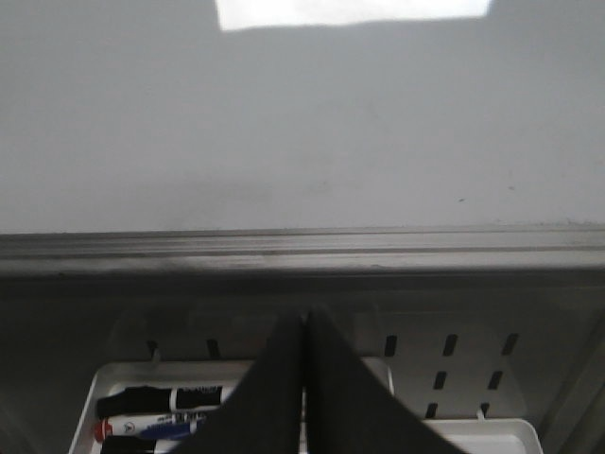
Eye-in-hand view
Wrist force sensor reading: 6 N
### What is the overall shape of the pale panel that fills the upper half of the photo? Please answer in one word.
Rectangular

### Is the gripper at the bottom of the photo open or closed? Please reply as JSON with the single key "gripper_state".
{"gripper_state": "closed"}

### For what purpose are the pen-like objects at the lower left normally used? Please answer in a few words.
Writing or drawing

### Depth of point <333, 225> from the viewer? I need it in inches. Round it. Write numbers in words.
Eight inches

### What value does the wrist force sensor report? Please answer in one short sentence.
The wrist force sensor reports 6 N.

